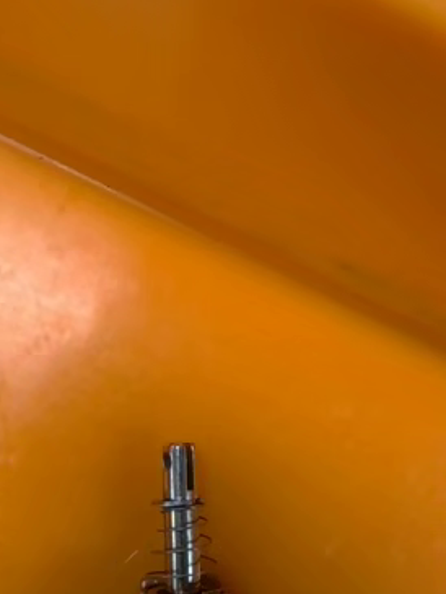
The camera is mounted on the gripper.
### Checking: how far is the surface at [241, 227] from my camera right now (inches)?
That's 4.5 inches.

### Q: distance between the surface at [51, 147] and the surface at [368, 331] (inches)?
It comes to 2.7 inches.

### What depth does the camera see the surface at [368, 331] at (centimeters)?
Close to 12.5 centimeters.

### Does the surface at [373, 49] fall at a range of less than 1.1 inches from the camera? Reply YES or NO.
NO

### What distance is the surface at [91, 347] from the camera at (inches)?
Roughly 4.5 inches.

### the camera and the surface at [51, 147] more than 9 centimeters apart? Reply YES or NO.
YES

